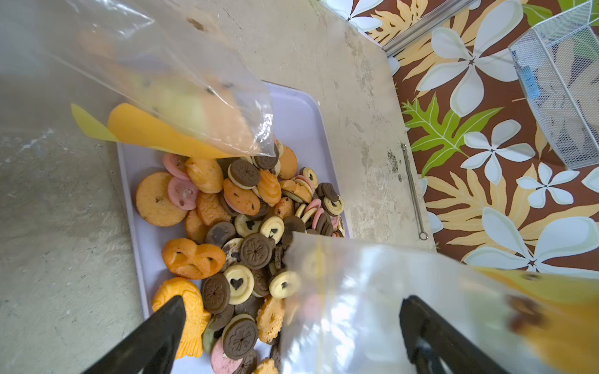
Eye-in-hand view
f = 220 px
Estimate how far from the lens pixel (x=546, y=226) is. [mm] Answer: About 534 millimeters.
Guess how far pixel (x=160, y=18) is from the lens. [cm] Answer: About 11.6 centimeters.
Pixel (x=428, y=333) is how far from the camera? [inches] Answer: About 3.2 inches.
